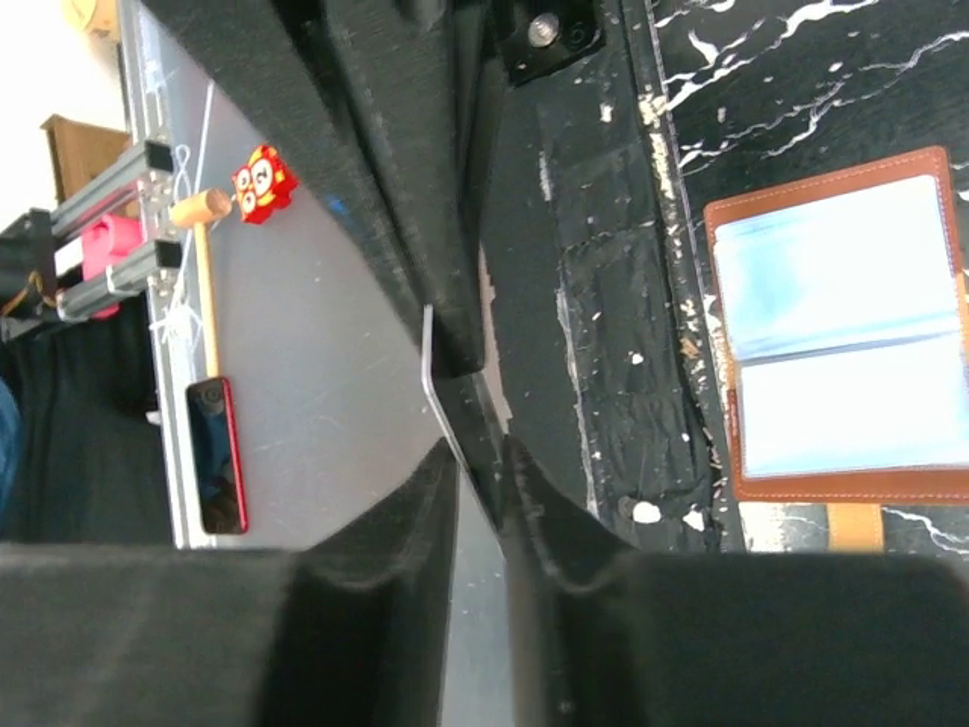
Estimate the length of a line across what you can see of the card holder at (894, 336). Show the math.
Real size ≈ 15.5 cm
Opposite edges: (826, 175), (861, 502)
Size in the image = √((861 − 826)² + (502 − 175)²) = 329 px
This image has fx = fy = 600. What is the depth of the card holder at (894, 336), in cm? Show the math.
Distance from the camera = focal length × real size ÷ size in the image = 600 × 15.5 ÷ 329 = 28.3 cm
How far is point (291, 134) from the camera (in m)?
0.10
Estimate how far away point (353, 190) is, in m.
0.11
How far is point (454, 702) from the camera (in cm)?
43.9
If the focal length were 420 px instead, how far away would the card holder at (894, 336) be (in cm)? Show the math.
Distance from the camera = focal length × real size ÷ size in the image = 420 × 15.5 ÷ 329 = 19.8 cm
